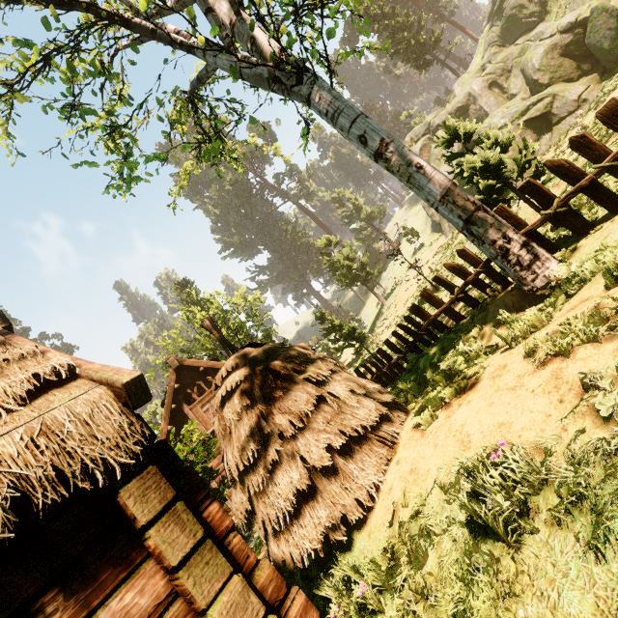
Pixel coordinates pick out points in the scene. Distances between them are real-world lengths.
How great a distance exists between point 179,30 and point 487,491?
935 centimetres

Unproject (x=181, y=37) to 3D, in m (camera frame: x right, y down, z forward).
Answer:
(-2.61, -5.54, 6.29)

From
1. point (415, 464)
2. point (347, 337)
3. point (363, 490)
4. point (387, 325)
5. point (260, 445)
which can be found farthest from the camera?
point (387, 325)

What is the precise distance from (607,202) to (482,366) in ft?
11.1

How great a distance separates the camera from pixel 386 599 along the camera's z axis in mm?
2971

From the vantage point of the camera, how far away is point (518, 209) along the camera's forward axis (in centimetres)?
1583

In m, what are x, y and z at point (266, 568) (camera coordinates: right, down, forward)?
(-0.38, 2.35, 2.79)

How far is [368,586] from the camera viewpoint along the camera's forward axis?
3.09 meters

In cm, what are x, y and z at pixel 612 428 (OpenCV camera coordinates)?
(198, 78, 202)

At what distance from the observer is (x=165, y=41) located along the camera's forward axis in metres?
6.23

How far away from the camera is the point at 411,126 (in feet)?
158

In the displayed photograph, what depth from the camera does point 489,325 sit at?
6273mm

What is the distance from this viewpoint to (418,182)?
5.56 m

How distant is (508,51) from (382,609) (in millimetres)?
38498

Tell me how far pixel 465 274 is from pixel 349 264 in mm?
28537

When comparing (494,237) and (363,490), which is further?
(494,237)

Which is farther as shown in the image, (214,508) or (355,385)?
(355,385)

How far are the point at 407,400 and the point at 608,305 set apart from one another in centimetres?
467

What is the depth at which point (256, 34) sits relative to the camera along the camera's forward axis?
20.3 ft

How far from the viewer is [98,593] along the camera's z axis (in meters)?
2.22

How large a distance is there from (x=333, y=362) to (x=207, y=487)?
3175 mm

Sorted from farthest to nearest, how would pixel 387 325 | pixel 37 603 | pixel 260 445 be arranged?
1. pixel 387 325
2. pixel 260 445
3. pixel 37 603

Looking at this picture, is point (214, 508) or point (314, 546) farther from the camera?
point (314, 546)
